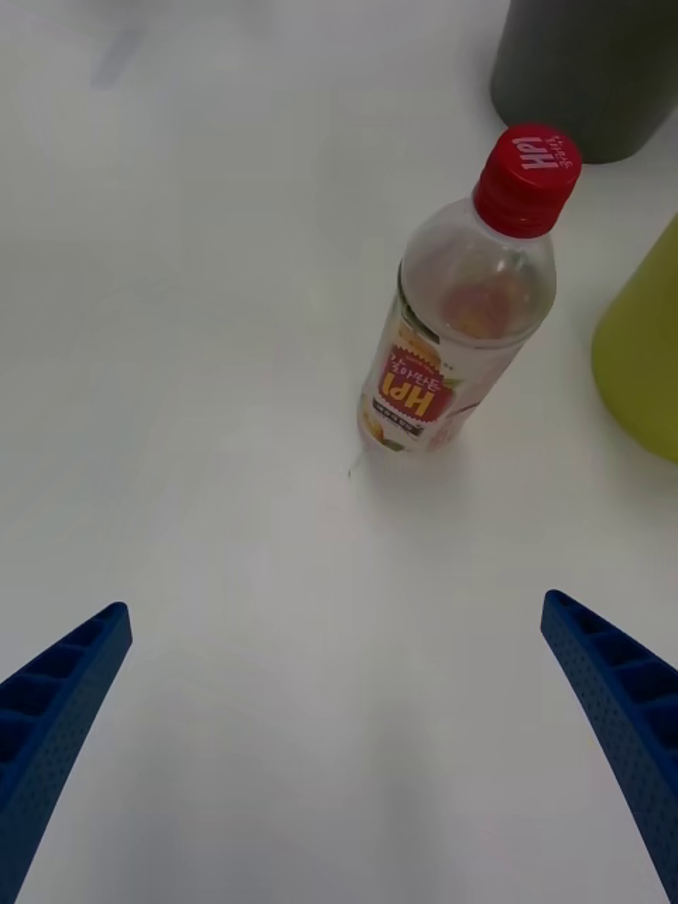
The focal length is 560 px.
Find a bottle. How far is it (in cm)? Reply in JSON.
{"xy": [452, 326], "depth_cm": 22.6}
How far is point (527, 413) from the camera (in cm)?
38.1
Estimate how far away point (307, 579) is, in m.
0.320
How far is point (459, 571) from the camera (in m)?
0.335
